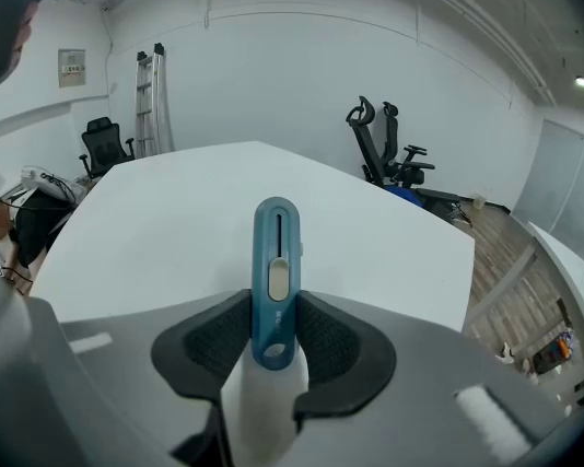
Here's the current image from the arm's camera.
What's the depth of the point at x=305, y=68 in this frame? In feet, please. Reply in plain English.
Maybe 11.2 feet.
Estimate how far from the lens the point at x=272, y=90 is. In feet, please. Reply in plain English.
12.4 feet from the camera.
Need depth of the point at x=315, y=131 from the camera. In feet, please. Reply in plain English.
Roughly 15.0 feet from the viewpoint.
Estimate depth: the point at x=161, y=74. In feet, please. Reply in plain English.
The point at x=161, y=74 sits about 9.6 feet away.
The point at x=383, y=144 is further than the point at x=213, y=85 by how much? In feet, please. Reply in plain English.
4.0 feet more distance.
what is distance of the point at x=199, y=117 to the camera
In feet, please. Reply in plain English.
Depth: 13.5 feet.
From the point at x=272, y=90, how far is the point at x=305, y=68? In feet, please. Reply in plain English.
Roughly 3.7 feet in a straight line.
